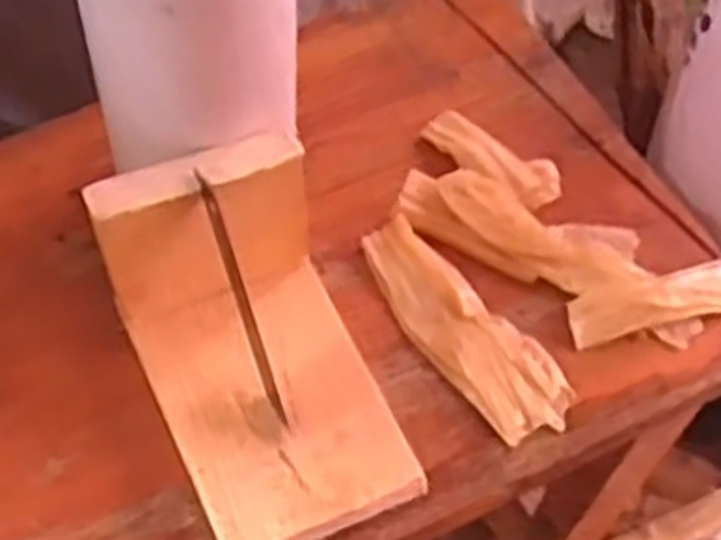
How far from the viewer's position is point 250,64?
0.385 meters

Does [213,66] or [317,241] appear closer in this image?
[213,66]

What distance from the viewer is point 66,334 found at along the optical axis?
1.456ft

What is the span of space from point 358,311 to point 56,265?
0.126 metres

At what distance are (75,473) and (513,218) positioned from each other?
0.648ft

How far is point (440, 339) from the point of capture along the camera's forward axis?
17.34 inches

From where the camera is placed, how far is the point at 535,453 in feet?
1.383

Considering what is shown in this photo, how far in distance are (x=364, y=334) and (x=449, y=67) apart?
146 mm

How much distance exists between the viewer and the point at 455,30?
1.763ft

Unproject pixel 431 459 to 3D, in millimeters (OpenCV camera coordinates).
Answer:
(26, 69, 415)

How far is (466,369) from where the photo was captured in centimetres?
43.4

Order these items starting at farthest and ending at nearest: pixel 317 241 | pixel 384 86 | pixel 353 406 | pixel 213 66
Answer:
pixel 384 86, pixel 317 241, pixel 353 406, pixel 213 66

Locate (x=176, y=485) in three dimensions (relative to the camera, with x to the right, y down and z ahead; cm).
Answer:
(-6.8, 8.0, 41.1)

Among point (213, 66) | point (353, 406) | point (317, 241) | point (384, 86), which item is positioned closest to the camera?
point (213, 66)

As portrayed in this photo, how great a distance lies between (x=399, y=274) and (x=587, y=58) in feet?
2.262

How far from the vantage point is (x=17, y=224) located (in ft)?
1.535

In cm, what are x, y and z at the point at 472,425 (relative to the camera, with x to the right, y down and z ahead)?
(4.2, 5.8, 42.6)

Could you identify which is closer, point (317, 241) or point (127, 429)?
point (127, 429)

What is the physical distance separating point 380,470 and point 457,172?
13.2 centimetres

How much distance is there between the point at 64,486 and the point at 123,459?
2.4 centimetres

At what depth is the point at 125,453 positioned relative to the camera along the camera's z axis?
0.418 m

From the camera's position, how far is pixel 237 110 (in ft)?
1.292

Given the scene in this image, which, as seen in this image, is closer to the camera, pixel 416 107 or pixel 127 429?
pixel 127 429
